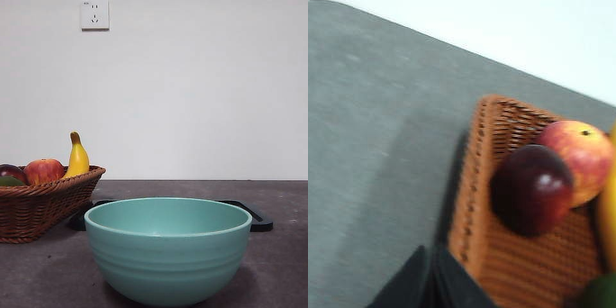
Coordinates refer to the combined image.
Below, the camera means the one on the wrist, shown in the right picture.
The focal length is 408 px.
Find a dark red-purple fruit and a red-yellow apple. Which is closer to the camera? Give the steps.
Dark red-purple fruit: at (534, 187), depth ≈ 29.5 cm
Red-yellow apple: at (580, 153), depth ≈ 33.5 cm
Compare the depths: 29.5 < 33.5
Answer: dark red-purple fruit
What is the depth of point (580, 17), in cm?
65.3
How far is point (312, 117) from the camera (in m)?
0.375
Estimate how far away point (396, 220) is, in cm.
30.0
